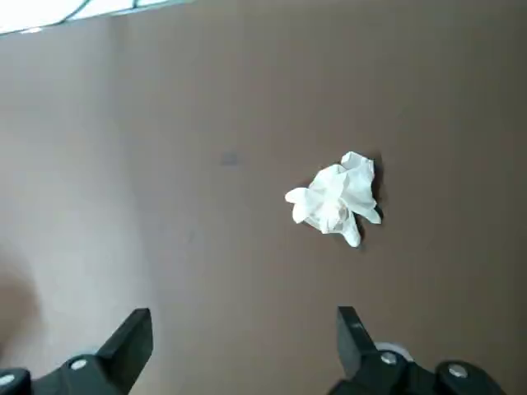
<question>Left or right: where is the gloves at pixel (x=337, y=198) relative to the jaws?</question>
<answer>Right</answer>
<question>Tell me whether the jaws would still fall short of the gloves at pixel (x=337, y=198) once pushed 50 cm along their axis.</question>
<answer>No</answer>
